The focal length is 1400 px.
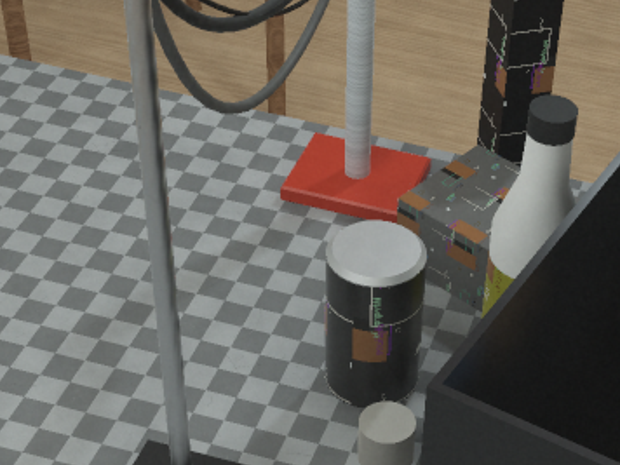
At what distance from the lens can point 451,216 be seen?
1.035 metres

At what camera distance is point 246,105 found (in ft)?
2.796

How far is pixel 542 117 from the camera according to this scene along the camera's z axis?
84.0cm

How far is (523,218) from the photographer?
0.879 meters

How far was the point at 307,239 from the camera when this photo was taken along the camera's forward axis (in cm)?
111.2
